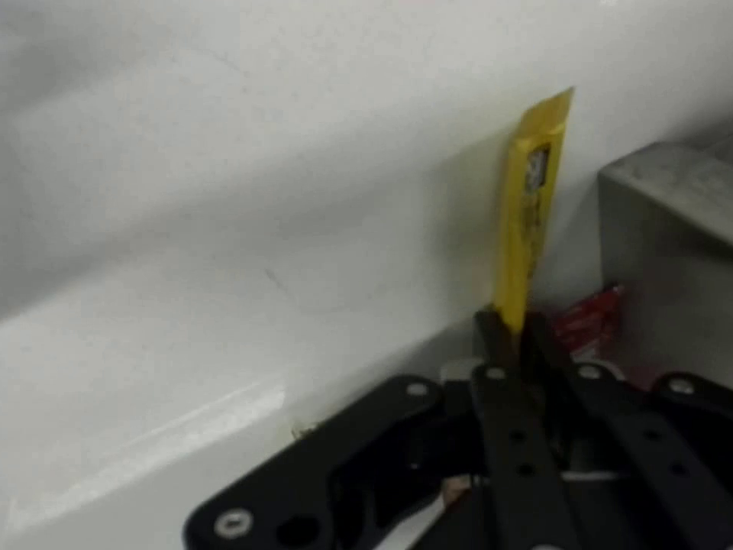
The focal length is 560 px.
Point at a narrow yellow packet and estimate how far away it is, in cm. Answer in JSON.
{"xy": [528, 206], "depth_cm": 15.0}
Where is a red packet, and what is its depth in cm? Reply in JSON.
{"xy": [589, 317], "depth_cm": 18.9}
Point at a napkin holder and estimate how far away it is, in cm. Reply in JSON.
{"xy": [731, 237], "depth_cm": 13.3}
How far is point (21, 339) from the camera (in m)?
0.122
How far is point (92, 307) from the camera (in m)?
0.124
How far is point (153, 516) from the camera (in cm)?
16.0
